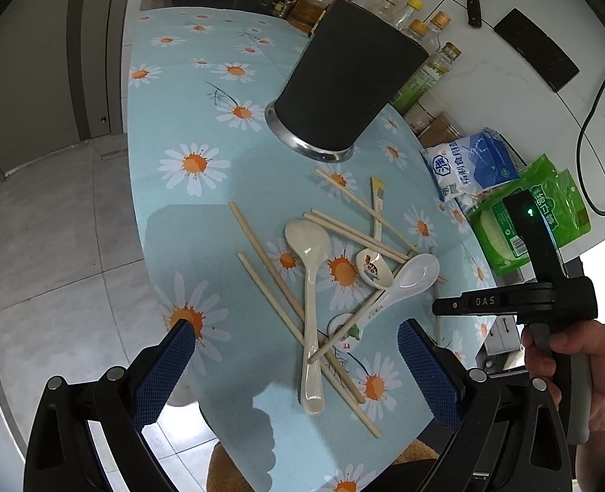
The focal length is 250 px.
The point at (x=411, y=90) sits 40.1cm from the camera.
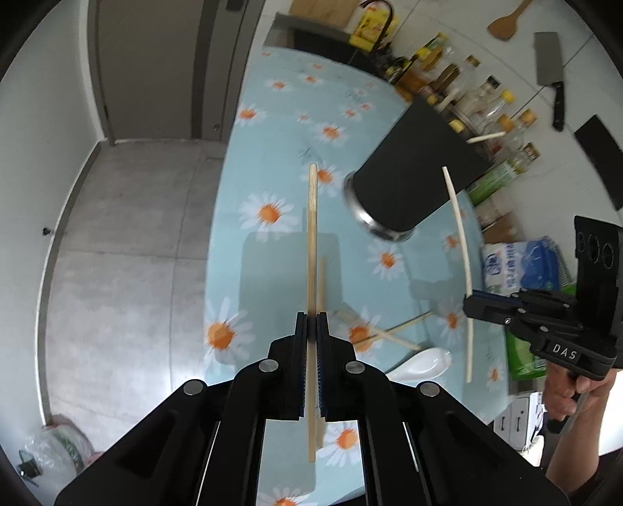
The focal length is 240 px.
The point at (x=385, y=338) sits 24.0cm from the camera.
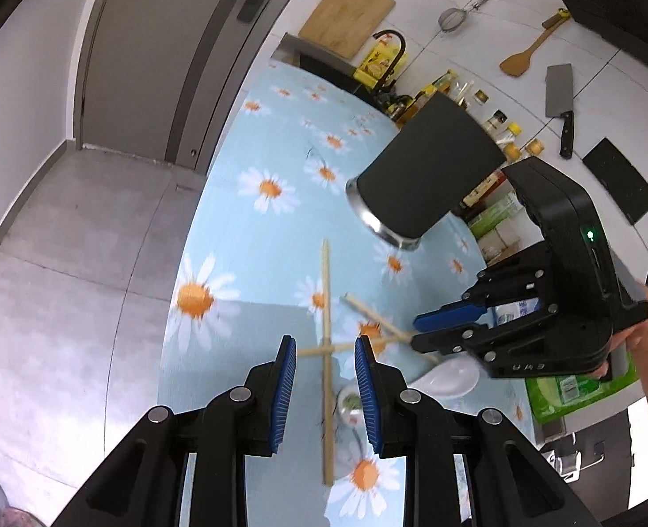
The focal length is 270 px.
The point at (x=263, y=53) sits 89.6cm from the camera.
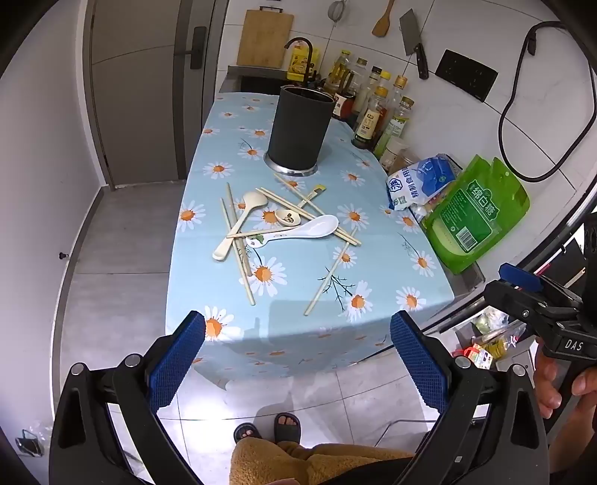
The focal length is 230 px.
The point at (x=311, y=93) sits 39.5cm from the camera.
